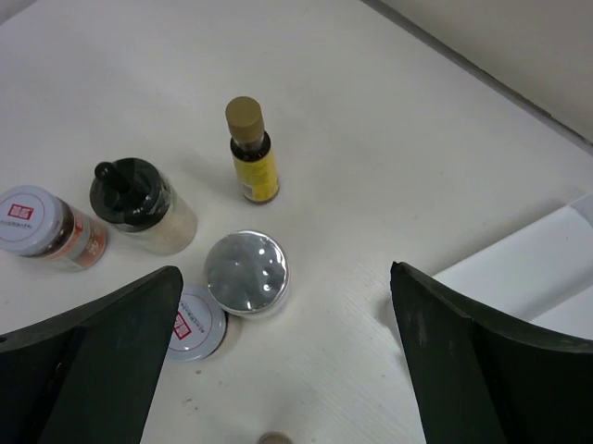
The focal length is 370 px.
Straight-line range from the fingertips to the red-marked white lid at (31, 213): 27.9 centimeters.
In the left-right direction, the red-labelled jar is displaced from the claw by 21.3 centimeters to the left.
Along the camera's viewing axis, the red-labelled jar is 30.9 centimeters out.
